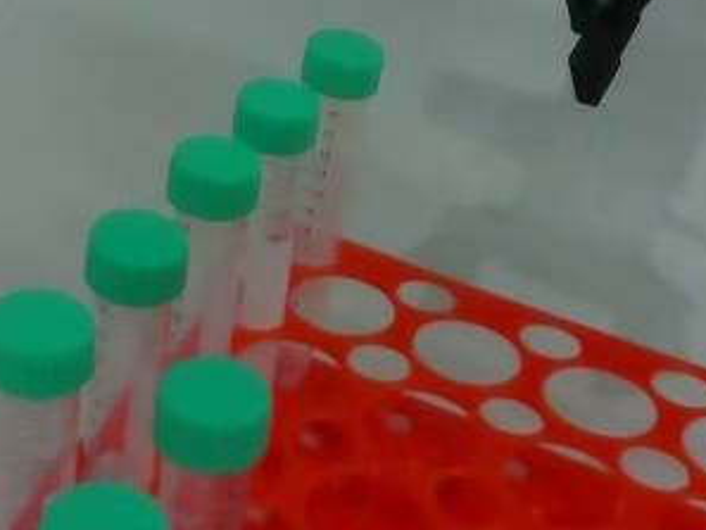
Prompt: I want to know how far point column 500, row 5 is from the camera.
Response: 72.4 centimetres.

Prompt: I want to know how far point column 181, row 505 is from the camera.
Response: 26.0 centimetres.

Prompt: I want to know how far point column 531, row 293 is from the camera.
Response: 51.7 centimetres.

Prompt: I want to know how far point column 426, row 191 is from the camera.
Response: 56.3 centimetres.

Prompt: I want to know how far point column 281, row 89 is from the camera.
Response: 35.2 centimetres.

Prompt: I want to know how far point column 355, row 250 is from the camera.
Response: 42.1 centimetres.

